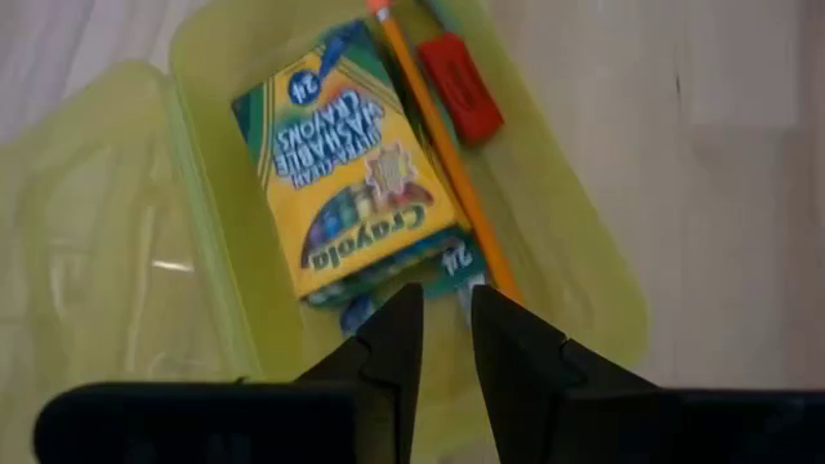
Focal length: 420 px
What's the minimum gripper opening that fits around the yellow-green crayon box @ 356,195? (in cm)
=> 6.6
